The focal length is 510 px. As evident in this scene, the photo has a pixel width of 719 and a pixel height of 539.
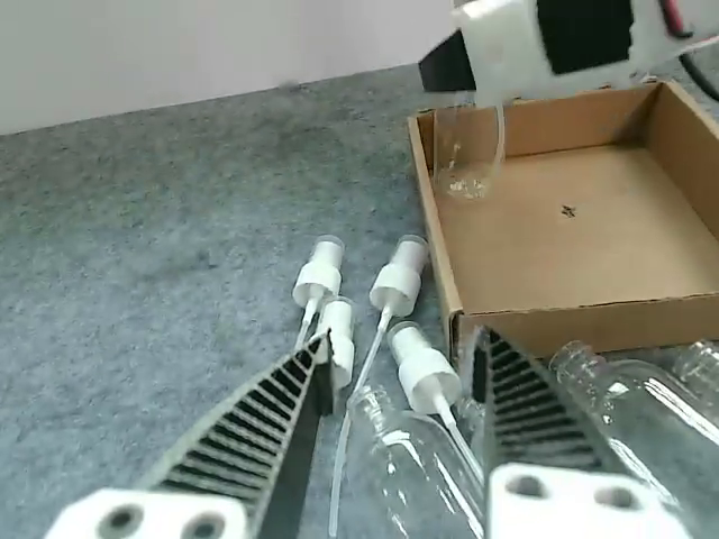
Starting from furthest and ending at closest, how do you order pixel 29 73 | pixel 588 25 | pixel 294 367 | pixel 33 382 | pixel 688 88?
1. pixel 29 73
2. pixel 688 88
3. pixel 33 382
4. pixel 588 25
5. pixel 294 367

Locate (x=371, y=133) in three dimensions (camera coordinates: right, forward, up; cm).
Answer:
(0.8, 37.1, 9.9)

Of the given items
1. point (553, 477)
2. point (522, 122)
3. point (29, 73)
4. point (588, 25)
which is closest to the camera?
point (553, 477)

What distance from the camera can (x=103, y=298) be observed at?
293mm

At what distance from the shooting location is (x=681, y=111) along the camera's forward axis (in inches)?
10.97

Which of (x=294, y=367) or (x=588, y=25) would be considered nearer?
(x=294, y=367)

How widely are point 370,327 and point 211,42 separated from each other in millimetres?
289

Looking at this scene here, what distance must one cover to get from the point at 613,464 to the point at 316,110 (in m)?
0.364

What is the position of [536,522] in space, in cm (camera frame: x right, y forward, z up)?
(2.4, 6.9, -3.5)

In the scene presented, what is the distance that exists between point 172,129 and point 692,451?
39.7 centimetres

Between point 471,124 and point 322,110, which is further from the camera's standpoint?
point 322,110

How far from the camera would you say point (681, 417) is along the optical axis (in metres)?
0.205

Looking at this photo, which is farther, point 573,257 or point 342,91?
point 342,91

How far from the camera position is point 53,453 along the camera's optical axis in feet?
0.761

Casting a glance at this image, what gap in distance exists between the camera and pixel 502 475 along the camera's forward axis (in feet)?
0.256

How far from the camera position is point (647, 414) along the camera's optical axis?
0.671ft

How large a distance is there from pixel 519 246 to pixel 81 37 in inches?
14.54

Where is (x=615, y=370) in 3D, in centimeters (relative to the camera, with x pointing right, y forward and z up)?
(10.1, 20.2, -4.0)

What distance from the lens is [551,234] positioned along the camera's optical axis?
0.278 meters

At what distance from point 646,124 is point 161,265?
30.6 centimetres

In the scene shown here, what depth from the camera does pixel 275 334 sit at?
0.260 meters

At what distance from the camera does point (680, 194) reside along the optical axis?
284 millimetres

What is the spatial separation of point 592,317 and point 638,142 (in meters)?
0.171
